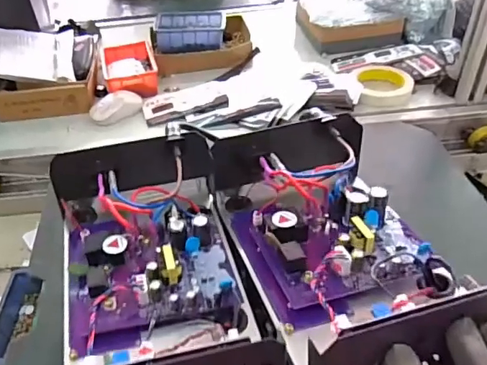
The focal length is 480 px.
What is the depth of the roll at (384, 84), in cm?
84.3
